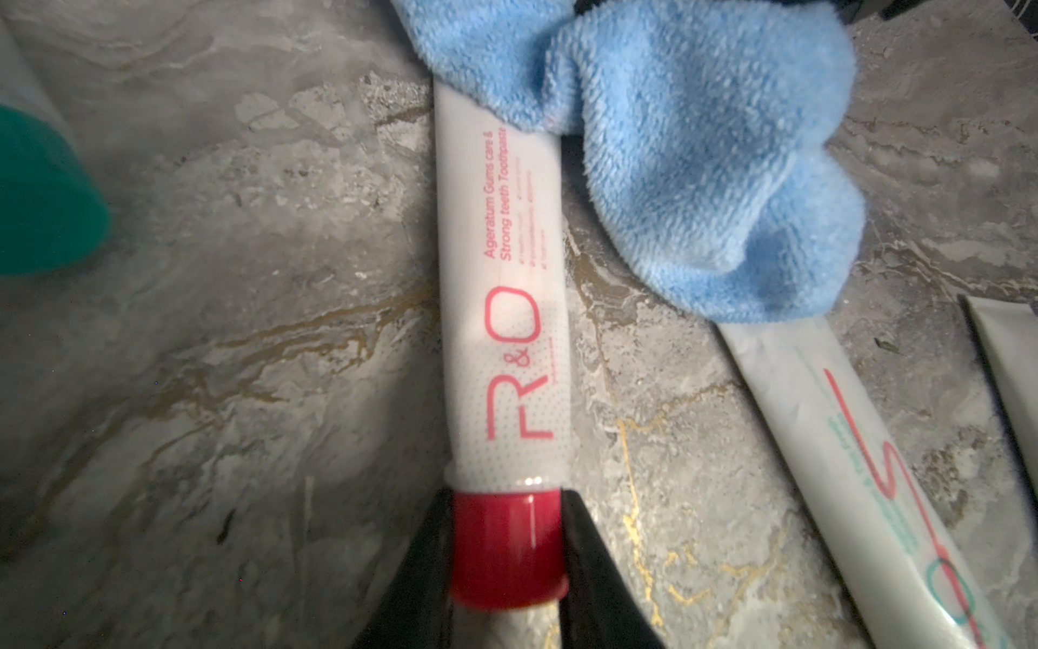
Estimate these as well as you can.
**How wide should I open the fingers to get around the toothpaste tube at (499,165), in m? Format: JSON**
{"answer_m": 0.032}

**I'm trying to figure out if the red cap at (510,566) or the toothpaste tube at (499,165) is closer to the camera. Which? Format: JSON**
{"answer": "red cap"}

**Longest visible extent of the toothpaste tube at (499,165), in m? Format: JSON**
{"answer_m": 0.117}

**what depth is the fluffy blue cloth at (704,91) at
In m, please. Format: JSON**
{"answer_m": 0.098}

